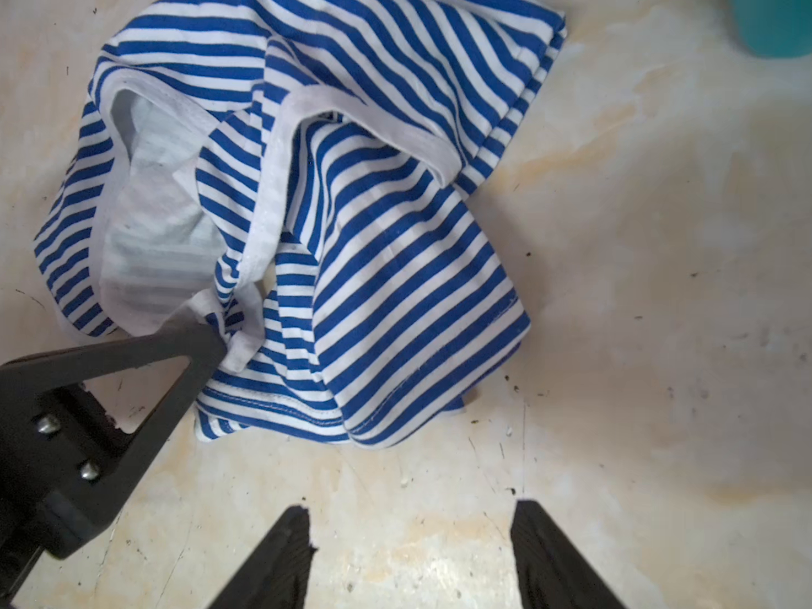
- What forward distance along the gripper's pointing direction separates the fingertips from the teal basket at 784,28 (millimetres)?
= 87
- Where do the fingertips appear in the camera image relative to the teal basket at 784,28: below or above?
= below
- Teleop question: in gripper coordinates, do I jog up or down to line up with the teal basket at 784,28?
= up
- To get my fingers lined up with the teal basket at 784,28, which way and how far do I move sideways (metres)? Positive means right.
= 0.123
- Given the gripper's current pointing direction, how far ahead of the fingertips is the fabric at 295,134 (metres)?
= 0.097
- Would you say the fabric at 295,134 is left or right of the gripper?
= left
